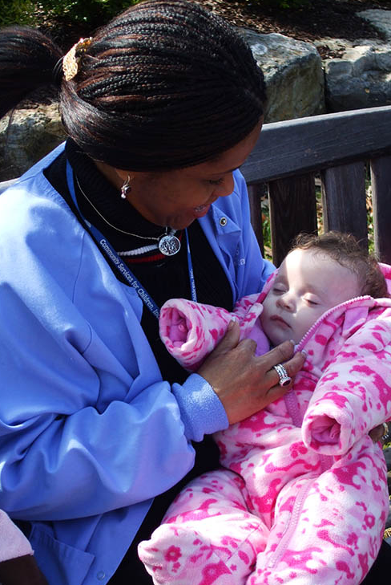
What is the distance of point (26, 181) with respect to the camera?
6.87 ft

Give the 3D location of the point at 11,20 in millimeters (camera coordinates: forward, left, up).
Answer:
(4863, 1202, 1775)

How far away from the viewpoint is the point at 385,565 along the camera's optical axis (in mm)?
2082

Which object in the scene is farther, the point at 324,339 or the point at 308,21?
the point at 308,21

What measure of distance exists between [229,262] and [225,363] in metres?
0.50

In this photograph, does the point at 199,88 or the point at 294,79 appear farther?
the point at 294,79

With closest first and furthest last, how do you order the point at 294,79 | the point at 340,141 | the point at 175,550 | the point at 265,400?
the point at 175,550 < the point at 265,400 < the point at 340,141 < the point at 294,79

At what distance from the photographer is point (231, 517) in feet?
6.43

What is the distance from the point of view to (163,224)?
2.18 m

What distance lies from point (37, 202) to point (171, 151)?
406 millimetres

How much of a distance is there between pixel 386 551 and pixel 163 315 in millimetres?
933

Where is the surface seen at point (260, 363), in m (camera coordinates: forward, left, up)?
(2.20, -0.19, -0.21)

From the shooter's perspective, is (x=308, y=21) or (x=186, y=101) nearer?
(x=186, y=101)

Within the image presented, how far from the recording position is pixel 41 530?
2.02 meters

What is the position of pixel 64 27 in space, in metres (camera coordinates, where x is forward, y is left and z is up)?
(5.25, 0.92, 1.87)

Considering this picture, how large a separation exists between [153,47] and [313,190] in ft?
4.14

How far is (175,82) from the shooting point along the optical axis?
182cm

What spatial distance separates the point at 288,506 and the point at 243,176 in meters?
1.21

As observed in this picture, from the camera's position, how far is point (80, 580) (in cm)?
191

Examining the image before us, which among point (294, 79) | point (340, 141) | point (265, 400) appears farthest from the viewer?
point (294, 79)

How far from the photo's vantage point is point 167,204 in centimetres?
208

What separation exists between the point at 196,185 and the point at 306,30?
4.29 meters

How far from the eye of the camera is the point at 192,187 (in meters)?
2.02
